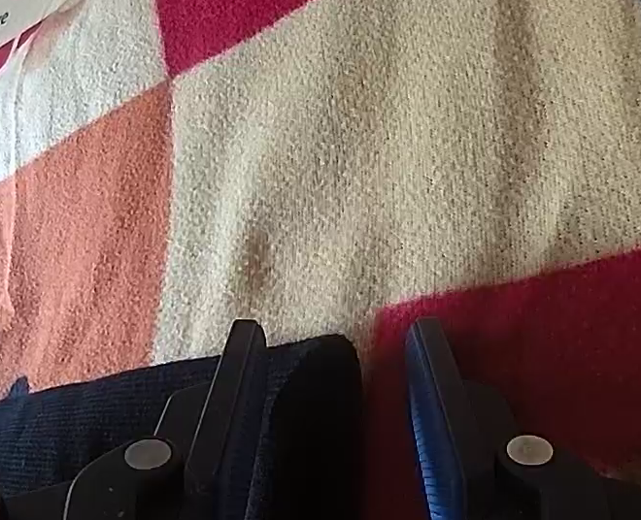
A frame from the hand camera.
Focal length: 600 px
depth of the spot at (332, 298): 14.8 cm
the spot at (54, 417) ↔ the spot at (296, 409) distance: 8.6 cm
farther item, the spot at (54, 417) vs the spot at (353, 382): the spot at (54, 417)
